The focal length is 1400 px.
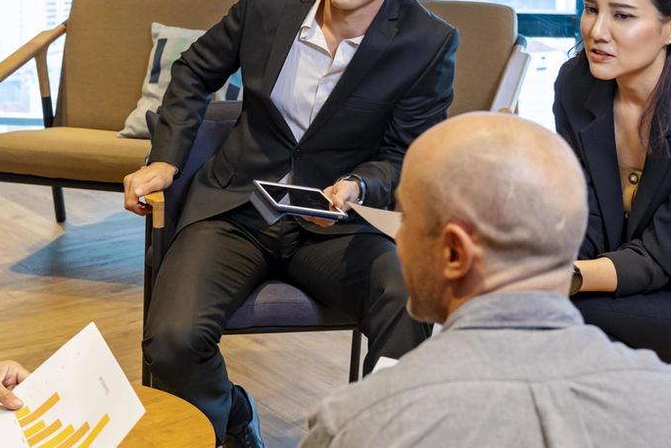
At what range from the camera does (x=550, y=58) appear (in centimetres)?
581

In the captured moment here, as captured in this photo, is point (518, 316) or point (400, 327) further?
point (400, 327)

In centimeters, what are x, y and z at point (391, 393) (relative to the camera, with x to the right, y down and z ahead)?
(5, 16, 131)

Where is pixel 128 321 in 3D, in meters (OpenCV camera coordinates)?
(-0.69, 0.33, 4.67)

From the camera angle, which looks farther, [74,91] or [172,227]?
[74,91]

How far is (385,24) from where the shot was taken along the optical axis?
356cm

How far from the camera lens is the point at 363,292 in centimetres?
332

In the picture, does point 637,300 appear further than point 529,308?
Yes

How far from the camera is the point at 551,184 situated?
1420mm

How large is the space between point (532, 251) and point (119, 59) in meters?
4.15

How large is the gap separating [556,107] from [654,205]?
0.34 m

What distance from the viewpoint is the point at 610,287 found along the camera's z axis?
2925 millimetres

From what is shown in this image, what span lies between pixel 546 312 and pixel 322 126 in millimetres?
2196

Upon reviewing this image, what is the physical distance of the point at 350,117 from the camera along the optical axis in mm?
3540

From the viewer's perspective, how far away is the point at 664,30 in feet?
9.96

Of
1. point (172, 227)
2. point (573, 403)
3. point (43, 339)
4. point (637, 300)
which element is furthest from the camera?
point (43, 339)

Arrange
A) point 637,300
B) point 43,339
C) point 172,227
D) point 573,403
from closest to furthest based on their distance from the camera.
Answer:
point 573,403
point 637,300
point 172,227
point 43,339

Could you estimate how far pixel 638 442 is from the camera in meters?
1.28

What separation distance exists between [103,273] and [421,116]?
2.03m

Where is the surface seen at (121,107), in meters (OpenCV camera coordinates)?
(-0.82, -0.45, 5.34)

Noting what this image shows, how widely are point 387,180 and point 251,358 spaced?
110 cm

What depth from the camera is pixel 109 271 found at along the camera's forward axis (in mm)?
5304

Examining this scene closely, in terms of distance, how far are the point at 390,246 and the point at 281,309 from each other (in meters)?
0.30
